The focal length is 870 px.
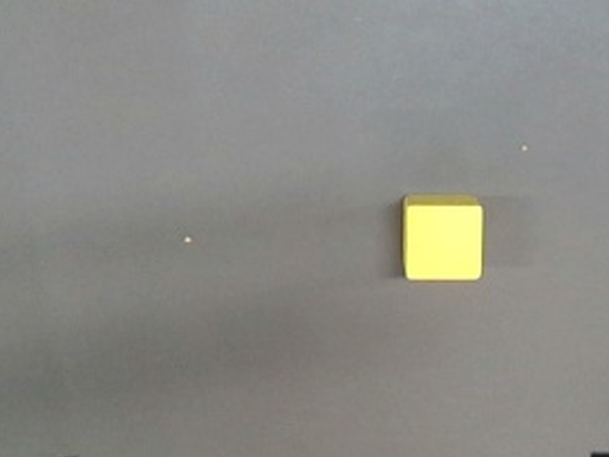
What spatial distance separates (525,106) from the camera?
586 millimetres

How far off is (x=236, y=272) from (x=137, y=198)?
0.283 ft

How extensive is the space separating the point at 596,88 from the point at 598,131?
0.03m

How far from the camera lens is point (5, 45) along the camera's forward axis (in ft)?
2.00

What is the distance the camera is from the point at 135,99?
610 mm

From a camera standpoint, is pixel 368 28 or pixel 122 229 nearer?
pixel 368 28

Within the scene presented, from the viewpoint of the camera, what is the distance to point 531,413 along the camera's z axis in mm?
628

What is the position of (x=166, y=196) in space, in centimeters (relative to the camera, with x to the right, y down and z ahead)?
(-9.5, -2.4, 62.1)

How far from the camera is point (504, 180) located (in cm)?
59.7

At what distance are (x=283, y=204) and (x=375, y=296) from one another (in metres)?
0.09

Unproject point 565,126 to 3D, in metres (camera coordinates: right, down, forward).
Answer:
(0.182, -0.071, 0.586)

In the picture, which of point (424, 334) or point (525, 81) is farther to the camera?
point (424, 334)

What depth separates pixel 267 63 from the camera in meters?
0.60

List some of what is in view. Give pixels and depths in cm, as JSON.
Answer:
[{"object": "block", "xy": [442, 240], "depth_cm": 57.2}]

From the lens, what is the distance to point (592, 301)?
0.61 m

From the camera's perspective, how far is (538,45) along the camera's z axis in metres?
0.58

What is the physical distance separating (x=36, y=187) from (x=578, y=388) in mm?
412
